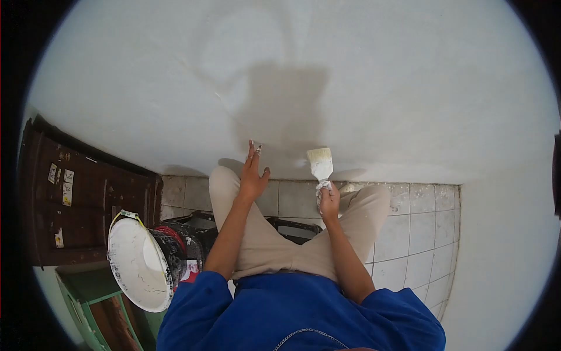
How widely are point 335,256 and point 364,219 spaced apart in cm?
15.9

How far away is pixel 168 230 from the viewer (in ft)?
1.721

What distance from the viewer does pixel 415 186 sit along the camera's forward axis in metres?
1.127

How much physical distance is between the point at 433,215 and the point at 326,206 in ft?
4.079

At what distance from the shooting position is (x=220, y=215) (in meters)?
0.493

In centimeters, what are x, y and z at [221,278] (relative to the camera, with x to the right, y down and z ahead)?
(-15.6, 22.9, 32.1)

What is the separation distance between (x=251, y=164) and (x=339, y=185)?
729 millimetres

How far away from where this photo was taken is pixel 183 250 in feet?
1.663

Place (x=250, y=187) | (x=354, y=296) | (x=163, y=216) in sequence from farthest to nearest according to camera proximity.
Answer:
1. (x=163, y=216)
2. (x=250, y=187)
3. (x=354, y=296)

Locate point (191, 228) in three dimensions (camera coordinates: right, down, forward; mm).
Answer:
(-406, 219, 612)

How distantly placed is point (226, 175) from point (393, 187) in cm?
107.5

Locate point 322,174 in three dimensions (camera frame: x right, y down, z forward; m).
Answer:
(0.083, 0.002, 0.501)

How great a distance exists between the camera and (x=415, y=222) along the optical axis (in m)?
1.059

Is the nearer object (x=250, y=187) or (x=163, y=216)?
(x=250, y=187)

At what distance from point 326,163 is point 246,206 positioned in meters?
0.248

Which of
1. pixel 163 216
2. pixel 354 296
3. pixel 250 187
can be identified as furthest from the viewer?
pixel 163 216

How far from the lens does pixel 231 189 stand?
511 mm

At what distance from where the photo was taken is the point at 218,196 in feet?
1.656

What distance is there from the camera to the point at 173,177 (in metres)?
1.013

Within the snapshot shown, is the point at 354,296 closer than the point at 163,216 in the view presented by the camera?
Yes

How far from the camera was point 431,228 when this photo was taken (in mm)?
1058

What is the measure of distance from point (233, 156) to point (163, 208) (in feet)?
2.607
